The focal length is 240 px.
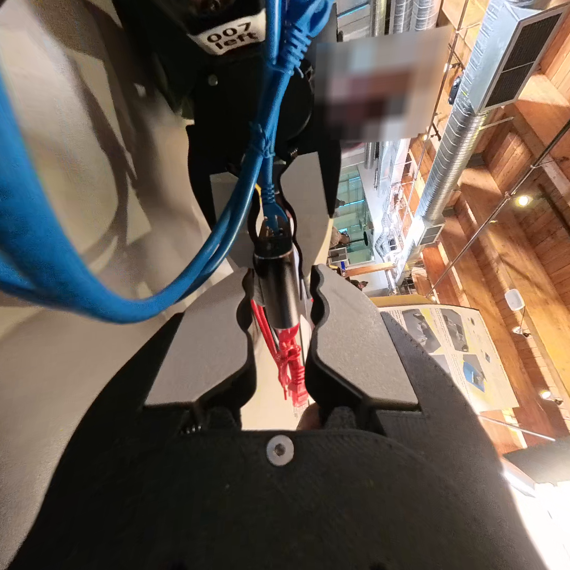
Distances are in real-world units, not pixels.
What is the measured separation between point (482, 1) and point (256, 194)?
5.021 m

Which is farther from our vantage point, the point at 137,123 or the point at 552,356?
the point at 552,356

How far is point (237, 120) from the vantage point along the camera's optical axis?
5.69 inches

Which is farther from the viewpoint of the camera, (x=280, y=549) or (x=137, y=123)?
(x=137, y=123)

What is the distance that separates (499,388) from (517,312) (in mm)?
4009

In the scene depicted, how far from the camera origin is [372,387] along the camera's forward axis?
2.60 inches

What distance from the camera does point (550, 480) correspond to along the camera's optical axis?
1.692 ft

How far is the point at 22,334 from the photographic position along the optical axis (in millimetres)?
91

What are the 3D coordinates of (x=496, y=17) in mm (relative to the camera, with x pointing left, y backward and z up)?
(-1688, -1908, 2138)

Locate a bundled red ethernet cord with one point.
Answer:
(291, 367)

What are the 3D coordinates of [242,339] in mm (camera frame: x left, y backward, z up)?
(14, -81, -19)

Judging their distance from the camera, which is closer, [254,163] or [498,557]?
[498,557]

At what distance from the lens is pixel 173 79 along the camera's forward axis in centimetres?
17.9

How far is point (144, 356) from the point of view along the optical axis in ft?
0.248

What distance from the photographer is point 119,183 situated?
148 mm

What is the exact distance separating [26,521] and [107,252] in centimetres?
11.1

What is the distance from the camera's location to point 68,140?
0.399 feet

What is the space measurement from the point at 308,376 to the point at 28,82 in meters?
0.177
